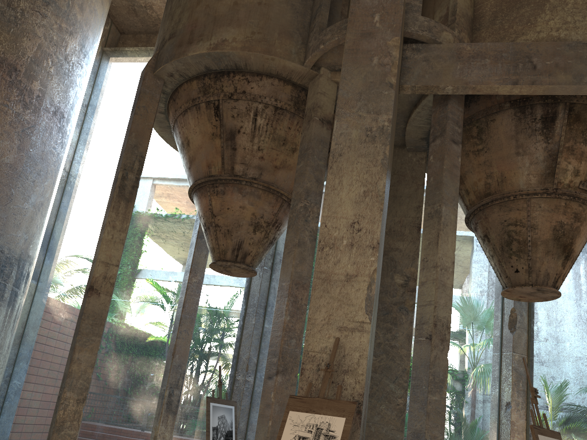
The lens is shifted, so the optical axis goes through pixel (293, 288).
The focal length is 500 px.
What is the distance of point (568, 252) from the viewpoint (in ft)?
23.8

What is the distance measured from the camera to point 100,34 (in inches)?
446

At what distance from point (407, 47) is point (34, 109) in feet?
21.8

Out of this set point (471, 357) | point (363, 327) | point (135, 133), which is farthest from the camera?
point (471, 357)

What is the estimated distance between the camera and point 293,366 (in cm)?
645

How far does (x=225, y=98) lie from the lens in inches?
307

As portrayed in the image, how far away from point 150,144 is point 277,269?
15000mm

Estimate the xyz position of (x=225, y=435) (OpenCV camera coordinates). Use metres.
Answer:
(-1.14, 2.48, 8.45)

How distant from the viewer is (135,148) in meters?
7.74

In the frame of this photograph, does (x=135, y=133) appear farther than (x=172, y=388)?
No

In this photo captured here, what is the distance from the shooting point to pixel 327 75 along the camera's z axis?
24.7 feet

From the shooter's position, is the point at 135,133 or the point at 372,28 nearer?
the point at 372,28

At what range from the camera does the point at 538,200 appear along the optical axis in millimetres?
7100

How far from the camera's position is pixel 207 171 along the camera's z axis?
8.15 meters

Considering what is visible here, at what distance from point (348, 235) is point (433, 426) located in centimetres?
252

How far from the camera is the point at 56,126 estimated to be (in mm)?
9758

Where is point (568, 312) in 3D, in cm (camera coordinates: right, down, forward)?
(2503, 223, 4588)

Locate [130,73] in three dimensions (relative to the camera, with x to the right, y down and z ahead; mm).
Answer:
(-8475, -11220, 26271)

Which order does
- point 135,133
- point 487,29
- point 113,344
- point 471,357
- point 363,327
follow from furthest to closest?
point 471,357 → point 113,344 → point 135,133 → point 487,29 → point 363,327

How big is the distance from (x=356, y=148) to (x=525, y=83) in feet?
8.41

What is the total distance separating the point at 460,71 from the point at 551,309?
4495cm

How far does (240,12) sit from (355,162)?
12.3 feet

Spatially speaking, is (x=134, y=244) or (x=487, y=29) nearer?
(x=487, y=29)
